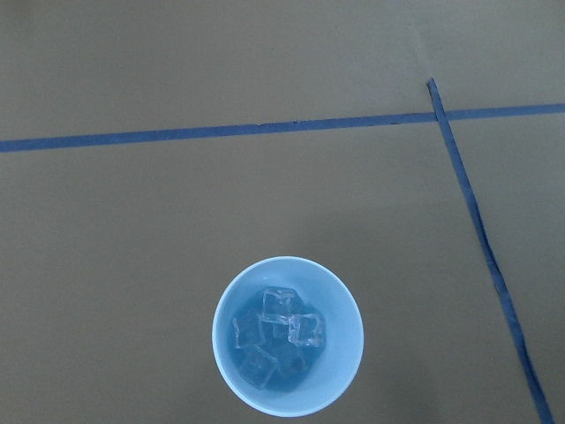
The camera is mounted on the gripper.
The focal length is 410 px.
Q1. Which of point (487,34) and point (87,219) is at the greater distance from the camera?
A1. point (487,34)

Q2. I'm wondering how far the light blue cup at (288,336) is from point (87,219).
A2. around 0.169 m

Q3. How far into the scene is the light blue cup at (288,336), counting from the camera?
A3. around 0.263 m

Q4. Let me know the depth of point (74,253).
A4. around 0.292 m

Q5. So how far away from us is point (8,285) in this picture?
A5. around 0.279 m

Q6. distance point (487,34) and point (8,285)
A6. around 0.479 m

